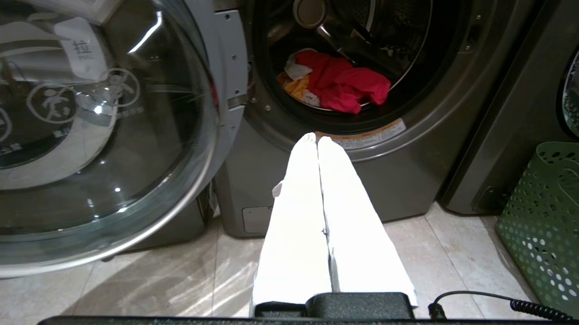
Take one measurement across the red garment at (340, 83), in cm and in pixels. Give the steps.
Real size ≈ 20.8 cm
Endpoints: (310, 76), (386, 95)
Size in pixels = √((386 - 310)² + (95 - 76)²) = 78 px
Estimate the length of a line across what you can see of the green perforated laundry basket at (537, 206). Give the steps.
Real size ≈ 38.2 cm
Endpoints: (537, 146), (537, 296)
Size in pixels = 296 - 146 = 150 px
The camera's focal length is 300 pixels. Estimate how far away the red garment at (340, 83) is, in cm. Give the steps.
Depth = focal length × real size / size in pixels = 300 × 20.8 / 78 = 80.0 cm
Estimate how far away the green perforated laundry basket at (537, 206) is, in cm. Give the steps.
Depth = focal length × real size / size in pixels = 300 × 38.2 / 150 = 76.4 cm
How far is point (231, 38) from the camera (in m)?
0.444
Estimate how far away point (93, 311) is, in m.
0.711
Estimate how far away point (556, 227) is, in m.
0.669
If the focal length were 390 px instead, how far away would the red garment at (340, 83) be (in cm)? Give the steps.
Depth = focal length × real size / size in pixels = 390 × 20.8 / 78 = 104.0 cm
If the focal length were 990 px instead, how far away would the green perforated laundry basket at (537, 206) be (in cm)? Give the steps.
Depth = focal length × real size / size in pixels = 990 × 38.2 / 150 = 252.1 cm
